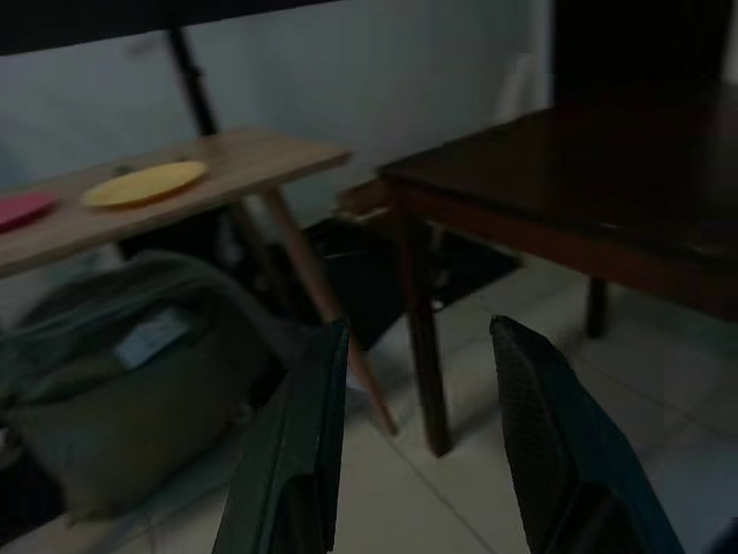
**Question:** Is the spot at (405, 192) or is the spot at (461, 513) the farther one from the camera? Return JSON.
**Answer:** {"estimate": "spot at (461, 513)"}

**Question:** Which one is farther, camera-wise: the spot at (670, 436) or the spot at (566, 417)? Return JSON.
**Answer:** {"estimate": "spot at (670, 436)"}

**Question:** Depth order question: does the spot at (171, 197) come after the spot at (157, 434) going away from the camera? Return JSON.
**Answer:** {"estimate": false}

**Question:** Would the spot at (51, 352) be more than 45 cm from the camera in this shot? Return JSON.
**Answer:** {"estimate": true}

